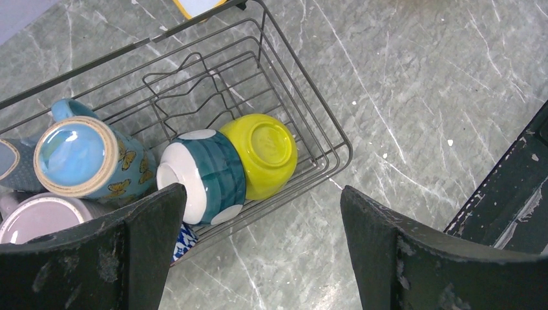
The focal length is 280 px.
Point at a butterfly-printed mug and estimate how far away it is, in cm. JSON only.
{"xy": [94, 164], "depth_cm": 27.7}
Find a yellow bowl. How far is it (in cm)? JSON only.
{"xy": [261, 139], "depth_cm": 33.0}
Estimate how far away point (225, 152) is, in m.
0.302
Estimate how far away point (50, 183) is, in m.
0.271
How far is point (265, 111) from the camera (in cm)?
42.5
